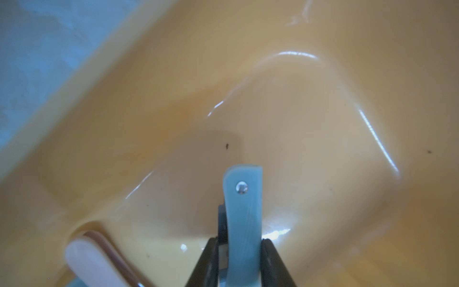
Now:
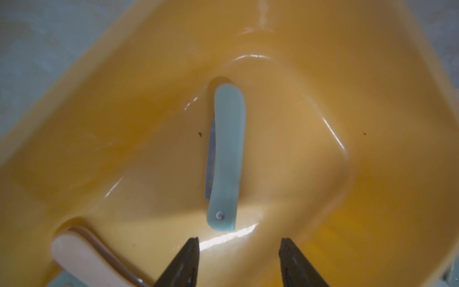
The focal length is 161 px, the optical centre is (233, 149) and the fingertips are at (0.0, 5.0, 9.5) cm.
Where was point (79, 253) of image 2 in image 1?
[92, 260]
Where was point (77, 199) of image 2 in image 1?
[95, 203]
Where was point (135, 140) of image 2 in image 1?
[156, 146]
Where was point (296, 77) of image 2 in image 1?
[342, 79]
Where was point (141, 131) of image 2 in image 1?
[163, 137]
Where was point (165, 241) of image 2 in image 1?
[180, 256]
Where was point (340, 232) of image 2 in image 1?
[385, 267]
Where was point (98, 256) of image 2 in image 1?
[111, 266]
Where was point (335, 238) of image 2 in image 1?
[377, 273]
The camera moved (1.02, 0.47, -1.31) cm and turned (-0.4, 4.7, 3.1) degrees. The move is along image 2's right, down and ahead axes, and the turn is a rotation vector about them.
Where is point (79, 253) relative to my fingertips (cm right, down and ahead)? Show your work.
Same point in image 1: (92, 260)
Lens distortion: small
Corrected for the turn = (92, 260) rotated by (0.4, -4.7, -3.1) degrees = (75, 275)
Disparity in y = 275 - 253 = 22 px
Pixels from centre = 275 - 149 = 126 px
Depth = (focal length * move down - pixels from centre * move ahead) / disparity = (161 * 0.47 - 126 * (-1.31)) / 22 = (75.67 - (-165.06)) / 22 = 240.73 / 22 = 10.9 cm
Right of the camera ≈ -10.5 cm
Down from the camera ≈ 6.6 cm
From the fingertips = (right, down, depth) - fingertips = (-10.5, 6.6, 10.9) - (0.0, 5.0, 9.5) = (-10.5, 1.6, 1.4) cm
Between the fingers? no
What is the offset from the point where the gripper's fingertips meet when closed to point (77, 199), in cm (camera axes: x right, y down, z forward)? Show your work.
Same point in image 1: (95, 203)
Lens distortion: small
Corrected for the turn = (95, 203) rotated by (0.4, -4.7, -3.1) degrees = (74, 214)
Disparity in y = 214 - 199 = 15 px
Pixels from centre = 214 - 149 = 65 px
Depth = (focal length * move down - pixels from centre * move ahead) / disparity = (161 * 0.47 - 65 * (-1.31)) / 15 = (75.67 - (-85.15)) / 15 = 160.82 / 15 = 10.7 cm
Right of the camera ≈ -10.4 cm
Down from the camera ≈ 3.1 cm
From the fingertips = (right, down, depth) - fingertips = (-10.4, 3.1, 10.7) - (0.0, 5.0, 9.5) = (-10.4, -1.9, 1.2) cm
Between the fingers? no
